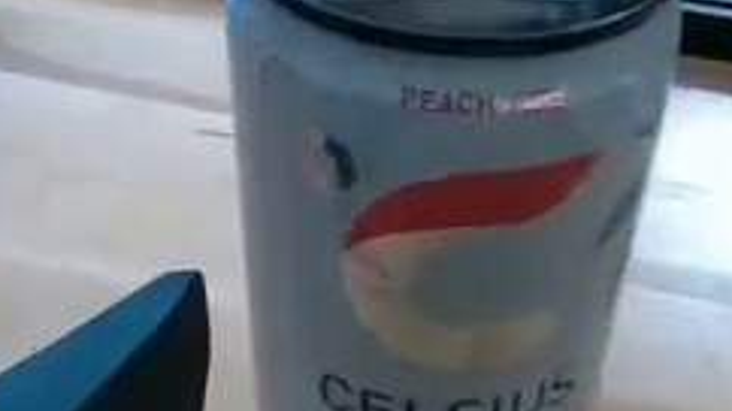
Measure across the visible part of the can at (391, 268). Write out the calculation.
Physical span ~ 5.2 cm
Endpoints: (249, 268), (624, 268)
Apparent span = 624 - 249 = 375 px
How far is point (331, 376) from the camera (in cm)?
13.7
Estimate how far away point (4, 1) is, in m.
0.421
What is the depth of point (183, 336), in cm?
9.3
